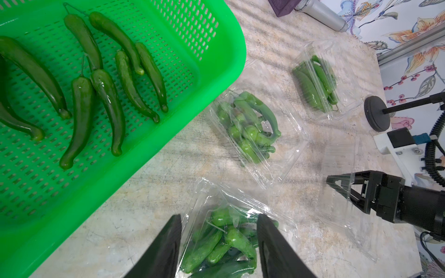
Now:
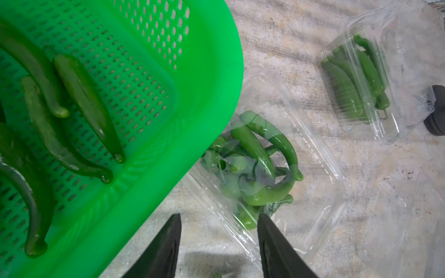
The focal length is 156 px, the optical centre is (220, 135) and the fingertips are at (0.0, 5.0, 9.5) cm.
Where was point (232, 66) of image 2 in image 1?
[240, 50]
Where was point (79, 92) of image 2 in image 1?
[149, 62]
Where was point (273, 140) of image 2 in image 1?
[263, 112]
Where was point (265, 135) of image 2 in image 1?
[257, 109]
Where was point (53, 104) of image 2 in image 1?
[136, 66]
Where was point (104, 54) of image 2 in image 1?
[157, 47]
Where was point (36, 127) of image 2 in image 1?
[123, 79]
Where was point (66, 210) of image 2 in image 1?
[129, 137]
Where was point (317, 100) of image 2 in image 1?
[290, 94]
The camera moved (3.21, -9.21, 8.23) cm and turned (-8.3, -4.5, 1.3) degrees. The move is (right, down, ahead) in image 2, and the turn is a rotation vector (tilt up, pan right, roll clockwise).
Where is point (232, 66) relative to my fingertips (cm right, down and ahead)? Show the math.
Match in image 1: (240, 50)
Lens distortion: small, but non-square pixels can throw off triangulation
Depth by eye ≈ 10.6 cm
Right of the camera ≈ 0.8 cm
Down from the camera ≈ -4.4 cm
From the fingertips = (right, down, depth) - fingertips = (0.8, -4.4, 10.6) - (0.0, 5.0, 9.5) = (0.8, -9.4, 1.1) cm
If I closed now, would that point be between the fingertips? no
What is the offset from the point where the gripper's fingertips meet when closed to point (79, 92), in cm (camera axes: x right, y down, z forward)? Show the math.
Match in image 1: (149, 62)
Lens distortion: small
With the camera's turn undone = (149, 62) rotated by (8.3, 4.5, -1.3) degrees = (156, 37)
Shift in x = 156 - 79 = 77 px
Pixels from centre = 156 - 220 = -64 px
Depth = (focal length * move right - pixels from centre * move ahead) / shift = (156 * 3.21 - (-64) * 8.23) / 77 = (500.76 - (-526.72)) / 77 = 1027.48 / 77 = 13.3 cm
Right of the camera ≈ -12.0 cm
Down from the camera ≈ -3.5 cm
From the fingertips = (right, down, depth) - fingertips = (-12.0, -3.5, 13.3) - (0.0, 5.0, 9.5) = (-12.0, -8.5, 3.8) cm
If I closed now, would that point be between the fingertips? no
